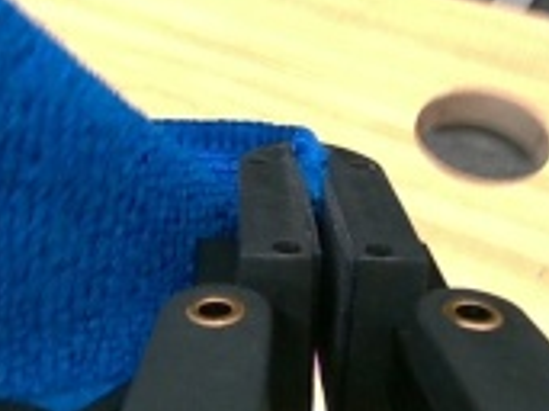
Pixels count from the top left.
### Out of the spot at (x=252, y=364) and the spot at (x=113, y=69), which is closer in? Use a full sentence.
Of the spot at (x=252, y=364) and the spot at (x=113, y=69), the lower depth value goes to the spot at (x=252, y=364).

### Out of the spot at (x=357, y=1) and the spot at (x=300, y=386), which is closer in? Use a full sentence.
Of the spot at (x=357, y=1) and the spot at (x=300, y=386), the lower depth value goes to the spot at (x=300, y=386).

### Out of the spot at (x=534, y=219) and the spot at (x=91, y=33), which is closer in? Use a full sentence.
Of the spot at (x=534, y=219) and the spot at (x=91, y=33), the lower depth value goes to the spot at (x=534, y=219).

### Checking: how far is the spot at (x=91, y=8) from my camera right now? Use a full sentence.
The spot at (x=91, y=8) has a depth from the camera of 32.3 cm.

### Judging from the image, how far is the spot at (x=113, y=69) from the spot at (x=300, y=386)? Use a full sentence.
The estimated distance from the spot at (x=300, y=386) to the spot at (x=113, y=69) is 23.7 cm.

